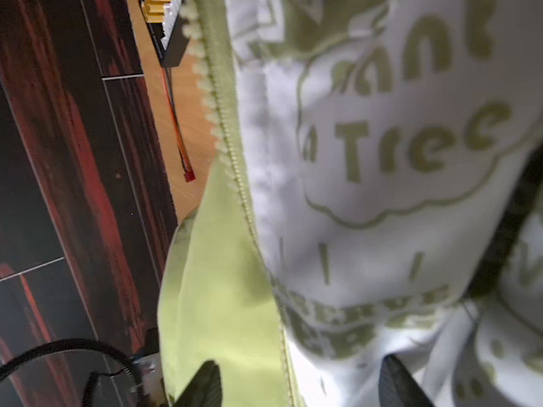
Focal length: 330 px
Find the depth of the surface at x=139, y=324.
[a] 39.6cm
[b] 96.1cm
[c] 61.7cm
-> c
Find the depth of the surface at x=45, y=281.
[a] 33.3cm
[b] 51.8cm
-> b
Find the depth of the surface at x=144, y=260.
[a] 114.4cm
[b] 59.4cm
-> b
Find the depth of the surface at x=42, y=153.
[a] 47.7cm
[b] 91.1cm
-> a
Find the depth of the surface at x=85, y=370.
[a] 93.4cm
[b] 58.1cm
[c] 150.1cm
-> b
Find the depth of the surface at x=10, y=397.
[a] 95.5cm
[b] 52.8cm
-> b
